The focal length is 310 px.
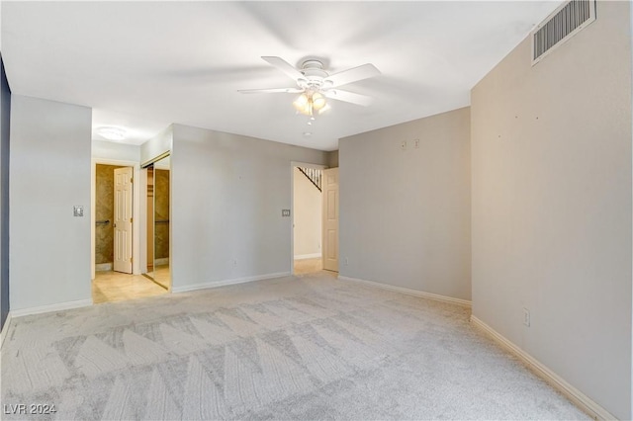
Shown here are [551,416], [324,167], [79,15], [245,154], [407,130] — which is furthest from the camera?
[324,167]

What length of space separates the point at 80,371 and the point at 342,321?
233 cm

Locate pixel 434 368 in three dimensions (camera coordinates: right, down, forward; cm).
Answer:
(91, 121, 236)

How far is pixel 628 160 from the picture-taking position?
1621 mm

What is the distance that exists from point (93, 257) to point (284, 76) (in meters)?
5.41

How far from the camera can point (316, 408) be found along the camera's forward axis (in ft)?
6.14

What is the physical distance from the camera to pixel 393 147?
4918 mm

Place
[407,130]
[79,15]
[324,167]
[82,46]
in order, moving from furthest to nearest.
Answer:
1. [324,167]
2. [407,130]
3. [82,46]
4. [79,15]

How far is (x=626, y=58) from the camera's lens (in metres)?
1.64

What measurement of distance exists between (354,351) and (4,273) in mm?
3691

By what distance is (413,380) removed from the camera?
2.18 m

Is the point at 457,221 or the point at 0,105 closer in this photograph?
the point at 0,105

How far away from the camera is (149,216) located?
6742mm

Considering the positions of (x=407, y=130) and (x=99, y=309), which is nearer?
(x=99, y=309)

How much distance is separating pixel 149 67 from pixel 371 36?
2060 millimetres

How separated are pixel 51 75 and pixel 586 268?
188 inches

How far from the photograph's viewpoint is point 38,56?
8.89 ft

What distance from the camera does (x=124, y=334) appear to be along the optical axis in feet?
9.94

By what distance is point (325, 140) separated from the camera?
597cm

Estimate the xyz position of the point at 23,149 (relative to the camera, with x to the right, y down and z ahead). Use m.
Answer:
(-3.43, -0.71, 3.61)

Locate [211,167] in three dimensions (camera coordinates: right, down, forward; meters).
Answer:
(-1.76, -0.72, 5.15)

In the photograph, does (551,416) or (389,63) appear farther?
(389,63)

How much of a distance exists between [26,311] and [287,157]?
441 cm
